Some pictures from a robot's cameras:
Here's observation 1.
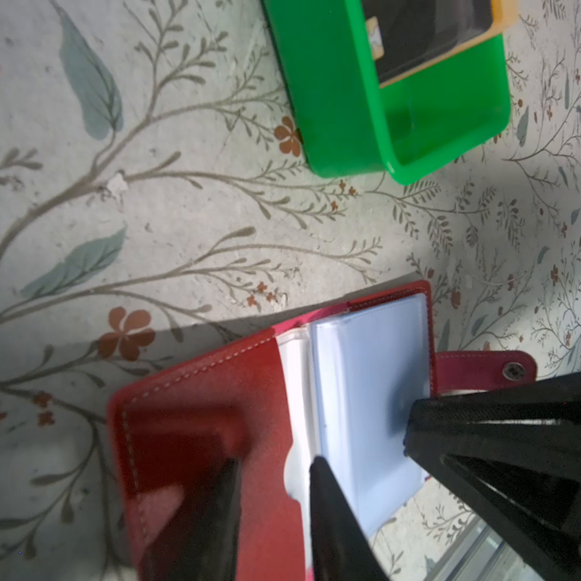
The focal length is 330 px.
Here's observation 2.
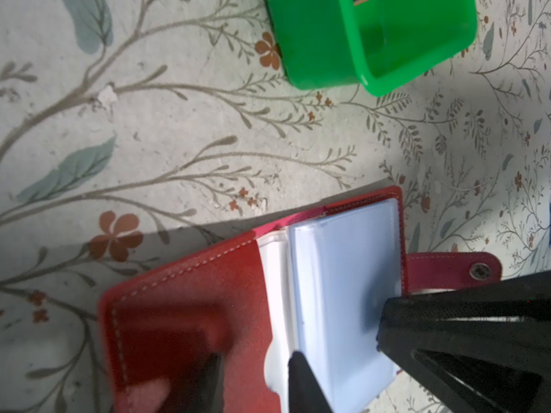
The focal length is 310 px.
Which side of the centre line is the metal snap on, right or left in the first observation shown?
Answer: right
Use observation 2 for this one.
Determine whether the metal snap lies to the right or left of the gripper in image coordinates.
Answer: right
